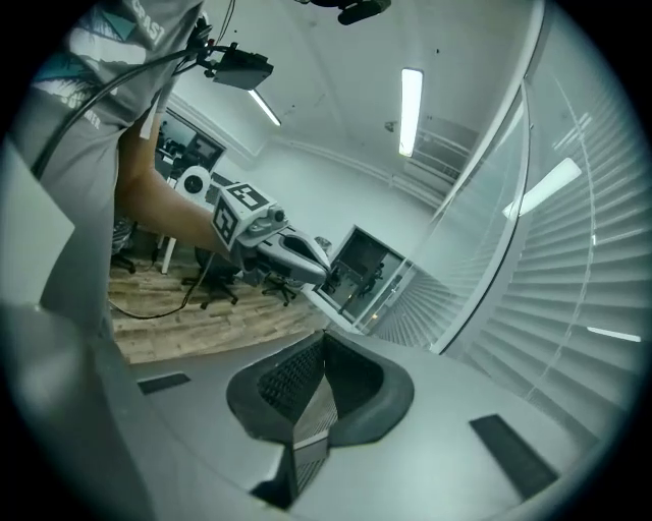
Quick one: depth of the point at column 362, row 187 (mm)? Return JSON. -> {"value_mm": 3018}
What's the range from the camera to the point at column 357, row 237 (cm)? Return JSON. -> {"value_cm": 315.2}
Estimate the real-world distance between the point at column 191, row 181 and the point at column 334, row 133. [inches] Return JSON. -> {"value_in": 129.6}
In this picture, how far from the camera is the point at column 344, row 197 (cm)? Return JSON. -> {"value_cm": 314.0}
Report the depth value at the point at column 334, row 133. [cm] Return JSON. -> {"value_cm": 304.4}
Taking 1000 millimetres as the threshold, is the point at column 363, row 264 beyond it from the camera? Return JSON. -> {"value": true}
